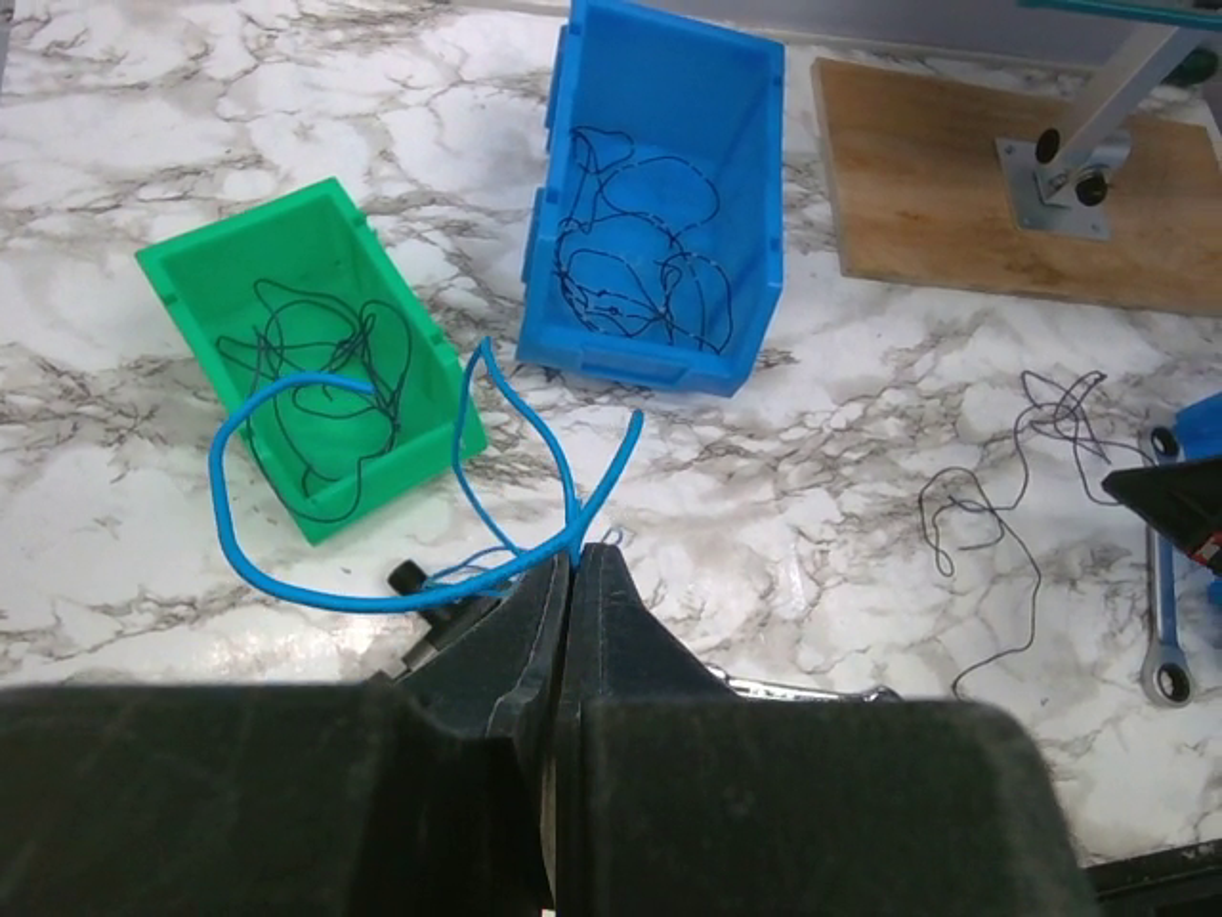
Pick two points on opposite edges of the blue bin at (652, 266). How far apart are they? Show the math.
Real size ≈ 15.0 cm
Edges: (546, 180), (781, 217)
Apparent size = sqrt((781 - 546)^2 + (217 - 180)^2) = 238 px
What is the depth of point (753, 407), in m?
0.553
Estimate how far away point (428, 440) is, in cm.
44.2
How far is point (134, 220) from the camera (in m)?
0.493
